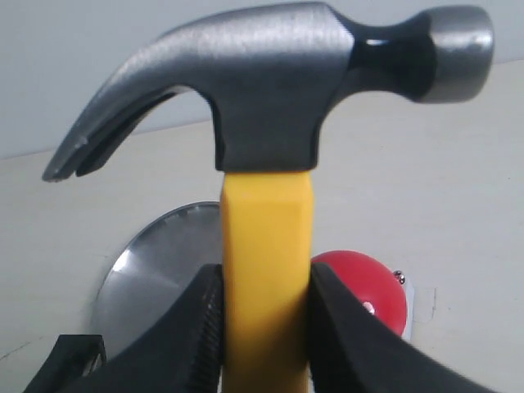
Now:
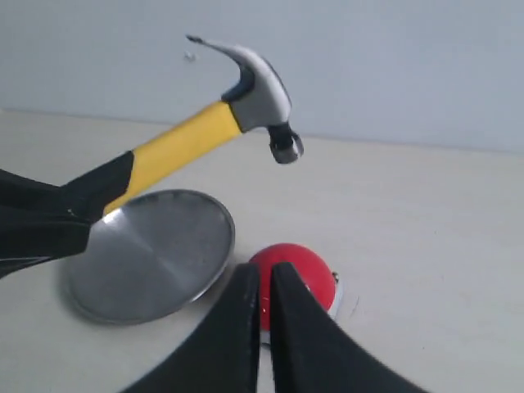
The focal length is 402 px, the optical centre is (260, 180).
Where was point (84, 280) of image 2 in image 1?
[112, 344]
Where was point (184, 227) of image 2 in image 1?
[204, 249]
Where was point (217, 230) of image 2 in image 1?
hidden
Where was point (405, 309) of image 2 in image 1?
[499, 291]
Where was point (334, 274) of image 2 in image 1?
[397, 274]
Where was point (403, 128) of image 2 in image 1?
hidden
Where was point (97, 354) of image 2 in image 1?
out of view
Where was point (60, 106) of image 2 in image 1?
[43, 143]
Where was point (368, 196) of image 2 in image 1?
[407, 151]
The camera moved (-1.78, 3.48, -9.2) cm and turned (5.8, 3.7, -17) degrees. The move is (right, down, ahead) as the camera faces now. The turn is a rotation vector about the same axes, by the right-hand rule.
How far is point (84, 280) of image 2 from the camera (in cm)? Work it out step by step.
Same point in image 1: (112, 344)
Lens distortion: small
With the camera's turn undone = (112, 344) rotated by (-5.8, -3.7, 17) degrees = (24, 340)
Disparity in x = 24 − 84 = -60 px
Pixels from centre = 24 − 260 = -236 px
Depth = (focal length × move right − pixels from centre × move ahead) ÷ disparity = (402 × (-1.78) − (-236) × (-9.2)) ÷ (-60) = (-715.56 − 2171.2) ÷ (-60) = -2886.76 ÷ (-60) = 48.1 cm
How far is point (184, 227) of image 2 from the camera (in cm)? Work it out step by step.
Same point in image 1: (204, 249)
Lens distortion: small
With the camera's turn undone = (204, 249) rotated by (-5.8, -3.7, 17) degrees = (152, 268)
Disparity in y = 268 − 227 = 41 px
Pixels from centre = 268 − 180 = 88 px
Depth = (focal length × move down − pixels from centre × move ahead) ÷ disparity = (402 × 3.48 − 88 × (-9.2)) ÷ 41 = (1398.96 − (-809.6)) ÷ 41 = 2208.56 ÷ 41 = 53.9 cm
